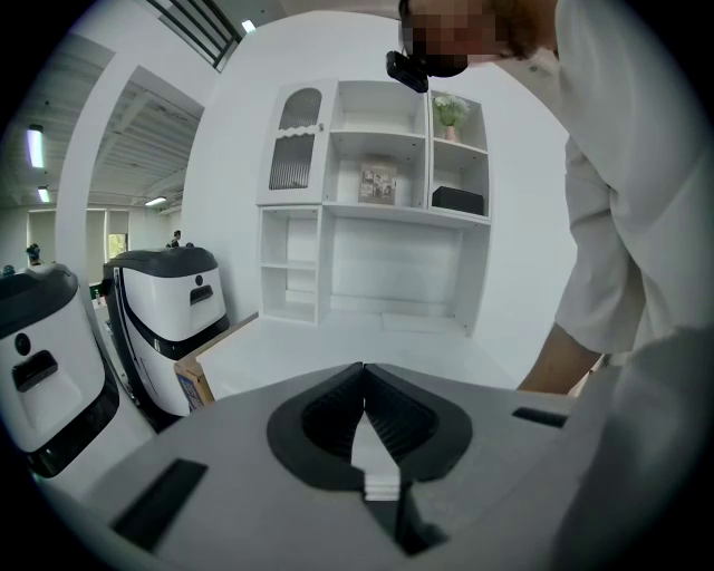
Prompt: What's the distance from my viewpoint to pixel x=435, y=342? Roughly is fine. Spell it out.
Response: Six hundred twenty-one millimetres

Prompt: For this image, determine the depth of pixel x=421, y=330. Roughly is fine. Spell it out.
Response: Seven hundred fifteen millimetres

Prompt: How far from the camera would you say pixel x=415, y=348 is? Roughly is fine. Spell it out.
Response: Five hundred eighty-five millimetres

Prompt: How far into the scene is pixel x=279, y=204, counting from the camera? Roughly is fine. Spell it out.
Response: Six hundred four millimetres

